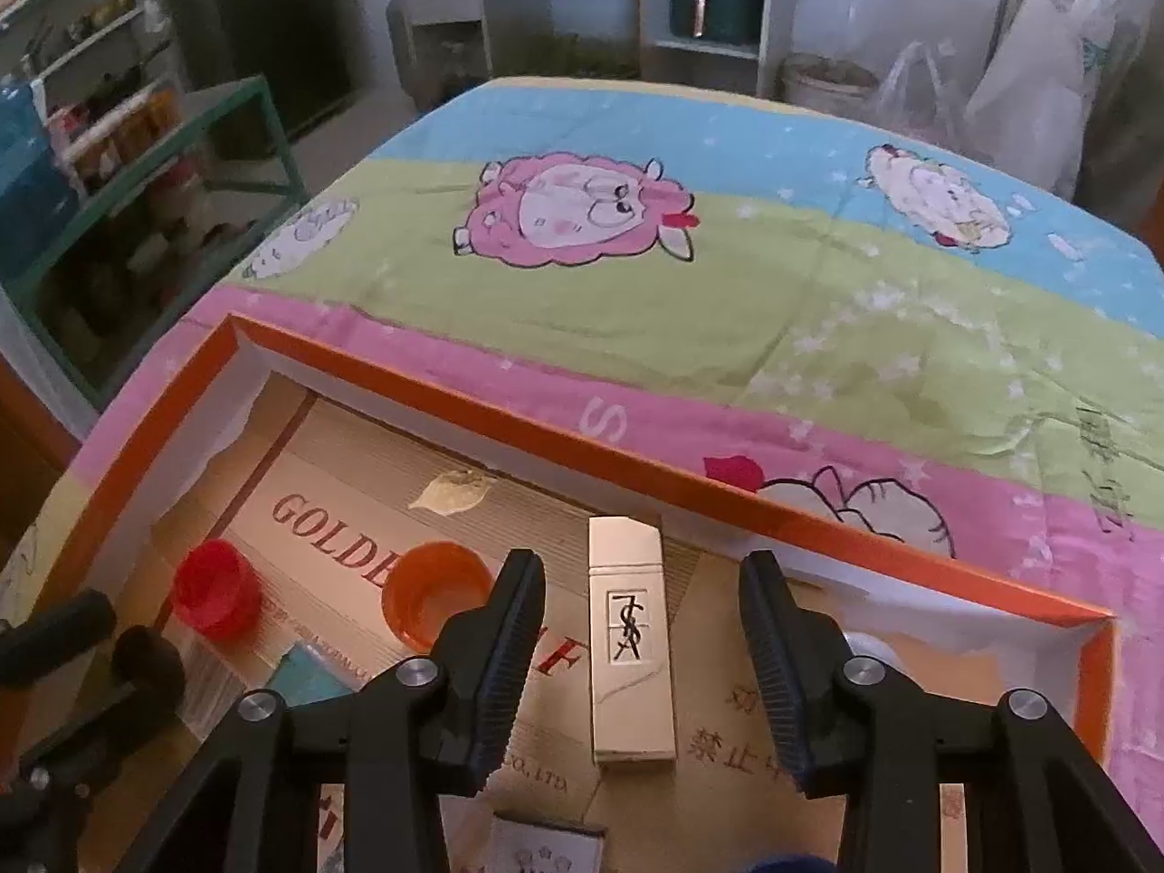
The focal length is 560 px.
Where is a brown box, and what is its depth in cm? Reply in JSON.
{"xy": [634, 720], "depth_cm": 10.7}
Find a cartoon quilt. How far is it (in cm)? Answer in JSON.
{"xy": [854, 325], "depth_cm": 20.1}
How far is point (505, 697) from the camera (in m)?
0.082
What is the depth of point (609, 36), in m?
1.455
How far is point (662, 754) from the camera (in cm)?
10.3
